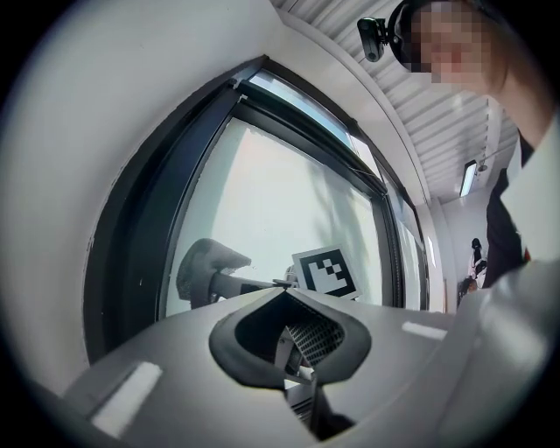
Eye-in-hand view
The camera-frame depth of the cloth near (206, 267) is 14.9 cm.
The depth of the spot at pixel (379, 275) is 53.7 cm.
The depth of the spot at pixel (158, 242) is 12.3 cm.
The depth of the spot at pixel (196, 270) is 14.1 cm.
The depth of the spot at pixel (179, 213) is 15.8 cm.
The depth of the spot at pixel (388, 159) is 136.6 cm.
